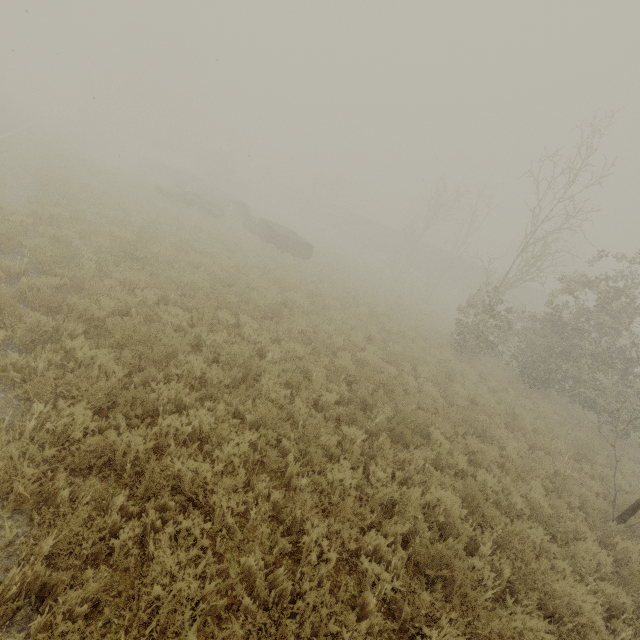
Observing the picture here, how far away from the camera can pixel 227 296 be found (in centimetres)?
948

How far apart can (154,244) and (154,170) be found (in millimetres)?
29897

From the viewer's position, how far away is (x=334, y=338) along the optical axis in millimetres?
10062

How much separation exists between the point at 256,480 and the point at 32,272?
695 cm

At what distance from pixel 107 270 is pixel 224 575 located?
8175 millimetres

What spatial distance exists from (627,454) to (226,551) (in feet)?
51.4

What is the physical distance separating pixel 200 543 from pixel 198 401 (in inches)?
93.3

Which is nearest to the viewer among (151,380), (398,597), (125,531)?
(125,531)

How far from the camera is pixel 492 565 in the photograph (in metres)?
4.96

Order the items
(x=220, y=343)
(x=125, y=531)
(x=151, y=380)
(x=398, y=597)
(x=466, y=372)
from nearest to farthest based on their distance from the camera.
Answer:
(x=125, y=531) → (x=398, y=597) → (x=151, y=380) → (x=220, y=343) → (x=466, y=372)

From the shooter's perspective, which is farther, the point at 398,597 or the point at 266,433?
the point at 266,433

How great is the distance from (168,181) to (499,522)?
34.4m

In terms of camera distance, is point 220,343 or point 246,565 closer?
point 246,565

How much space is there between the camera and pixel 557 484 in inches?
310

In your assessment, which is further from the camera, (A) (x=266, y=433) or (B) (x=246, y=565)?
(A) (x=266, y=433)

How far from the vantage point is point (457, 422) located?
876 centimetres

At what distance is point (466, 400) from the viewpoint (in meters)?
10.9

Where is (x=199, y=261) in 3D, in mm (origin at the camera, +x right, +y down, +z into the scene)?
(-4701, -2282, 12484)

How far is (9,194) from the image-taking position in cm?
1105
